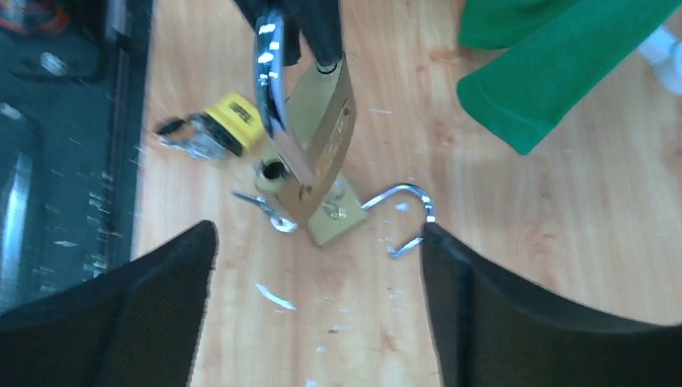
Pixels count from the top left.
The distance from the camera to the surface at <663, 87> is 48.8 cm.
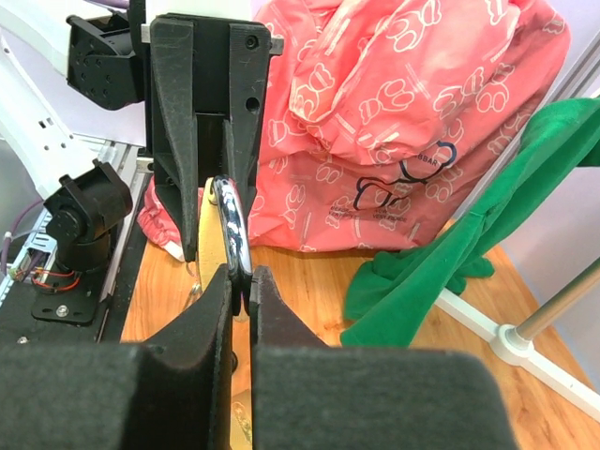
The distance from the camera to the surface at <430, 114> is 48.9 cm.
